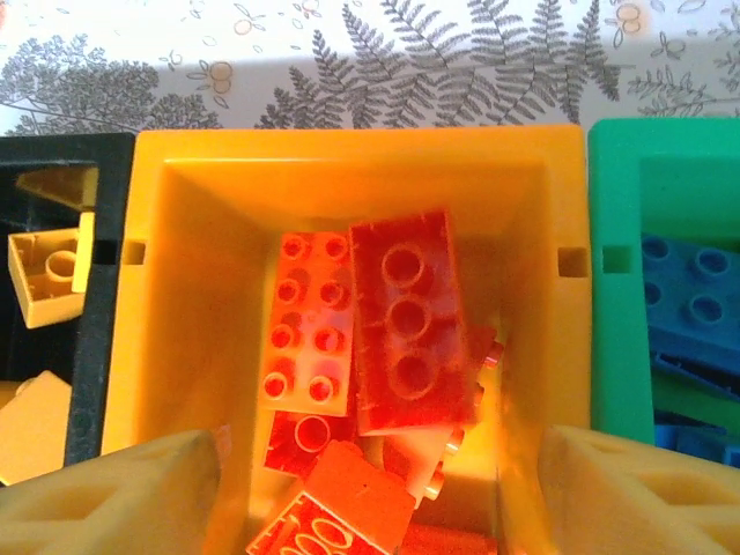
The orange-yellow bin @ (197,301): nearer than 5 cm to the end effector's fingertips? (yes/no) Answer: No
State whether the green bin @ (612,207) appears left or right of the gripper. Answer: Right!
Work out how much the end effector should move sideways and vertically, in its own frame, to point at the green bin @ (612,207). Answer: Right 5.5 cm / up 4.2 cm.
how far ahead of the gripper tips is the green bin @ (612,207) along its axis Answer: Approx. 3.2 cm.
